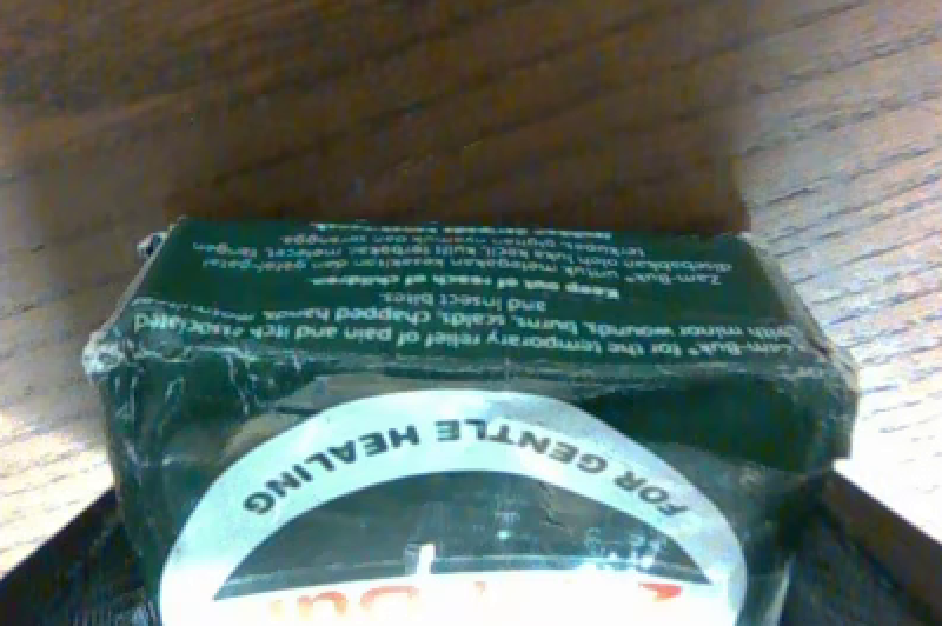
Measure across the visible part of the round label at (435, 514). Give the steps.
Actual size ≈ 4.5 cm
Edges: (191, 514), (721, 514)
Size in pixels = 721 - 191 = 530 px
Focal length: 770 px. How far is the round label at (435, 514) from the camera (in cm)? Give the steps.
Distance = focal length × actual size / size in pixels = 770 × 4.5 / 530 = 6.5 cm
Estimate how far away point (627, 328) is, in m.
0.065
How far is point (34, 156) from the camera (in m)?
0.079
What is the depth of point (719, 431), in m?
0.062
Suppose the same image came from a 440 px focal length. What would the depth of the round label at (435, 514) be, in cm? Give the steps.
Distance = focal length × actual size / size in pixels = 440 × 4.5 / 530 = 3.7 cm
